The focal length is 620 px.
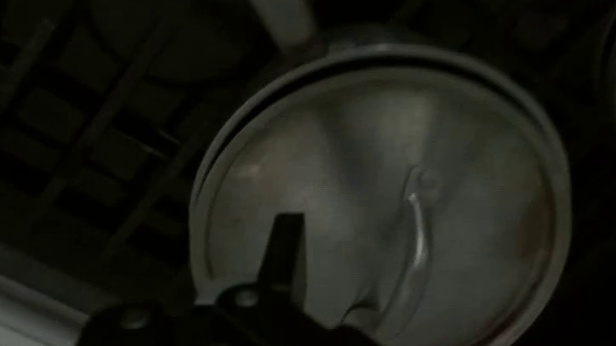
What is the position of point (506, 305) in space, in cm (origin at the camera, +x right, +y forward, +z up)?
(11.0, 34.0, -7.4)

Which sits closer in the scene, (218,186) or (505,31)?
(218,186)

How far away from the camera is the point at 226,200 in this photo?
0.301 m

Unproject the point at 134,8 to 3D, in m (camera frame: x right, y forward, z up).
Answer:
(-0.102, 0.378, 0.098)

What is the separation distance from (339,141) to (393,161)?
2.8 centimetres

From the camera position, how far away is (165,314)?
0.114 meters

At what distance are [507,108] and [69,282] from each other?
349 mm

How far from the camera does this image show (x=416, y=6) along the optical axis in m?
0.355

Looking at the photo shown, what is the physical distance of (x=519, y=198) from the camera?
0.310m

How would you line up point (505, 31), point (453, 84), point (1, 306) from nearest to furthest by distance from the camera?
point (453, 84) → point (505, 31) → point (1, 306)

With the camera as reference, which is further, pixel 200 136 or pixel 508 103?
pixel 200 136

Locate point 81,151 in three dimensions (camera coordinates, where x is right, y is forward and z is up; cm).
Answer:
(-13.8, 39.6, 1.3)

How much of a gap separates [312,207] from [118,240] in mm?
187

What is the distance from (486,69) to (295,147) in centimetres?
9.5

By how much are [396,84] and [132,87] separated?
177mm

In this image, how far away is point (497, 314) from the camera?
343mm

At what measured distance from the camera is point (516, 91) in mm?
284

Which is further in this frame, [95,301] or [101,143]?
[95,301]

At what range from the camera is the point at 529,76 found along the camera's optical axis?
386 millimetres

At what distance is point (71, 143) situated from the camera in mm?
411

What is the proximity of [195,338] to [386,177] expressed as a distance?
7.68 inches

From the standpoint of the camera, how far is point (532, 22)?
14.62 inches

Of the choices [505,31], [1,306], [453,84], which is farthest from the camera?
[1,306]
